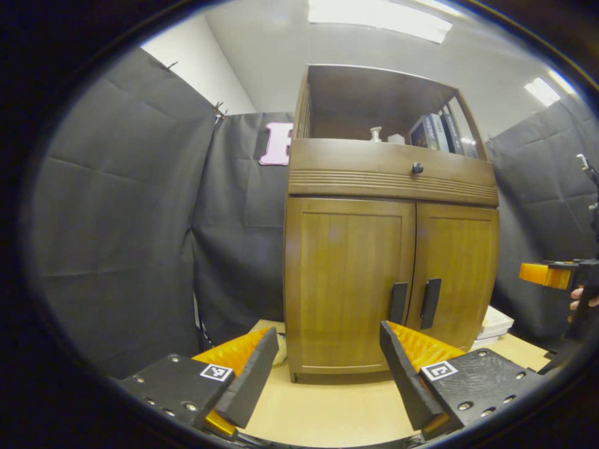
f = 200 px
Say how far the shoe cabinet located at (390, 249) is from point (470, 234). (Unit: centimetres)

18.4 cm

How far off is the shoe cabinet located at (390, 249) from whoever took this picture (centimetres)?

30.8 cm

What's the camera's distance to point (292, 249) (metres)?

0.329 m

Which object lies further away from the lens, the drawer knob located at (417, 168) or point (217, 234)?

point (217, 234)

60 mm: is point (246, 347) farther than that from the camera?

yes

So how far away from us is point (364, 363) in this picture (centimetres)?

30.9 cm

